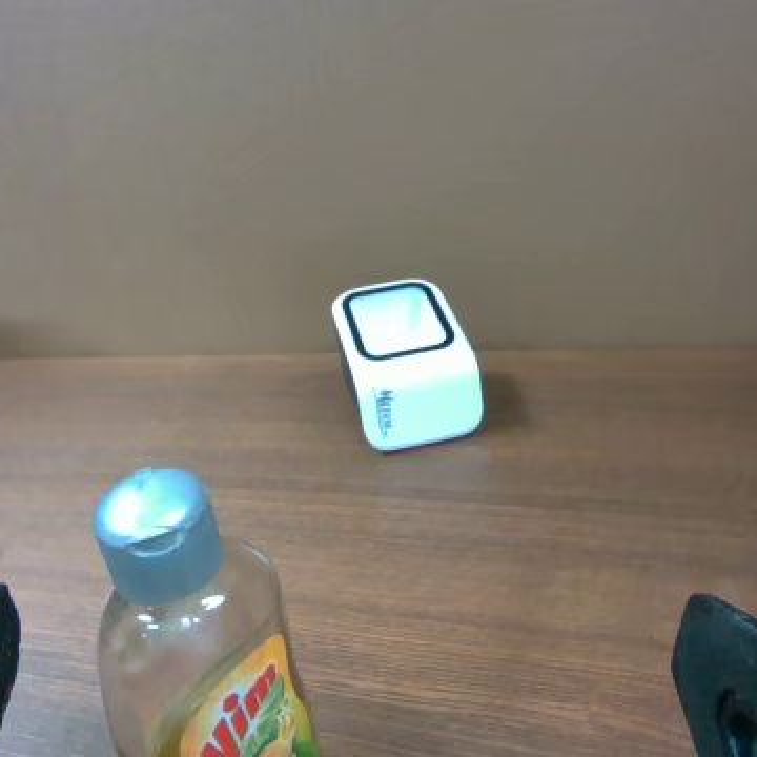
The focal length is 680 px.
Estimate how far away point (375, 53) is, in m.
0.543
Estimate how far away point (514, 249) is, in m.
0.587
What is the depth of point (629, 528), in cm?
38.8
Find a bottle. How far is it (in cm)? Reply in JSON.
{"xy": [200, 684], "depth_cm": 18.6}
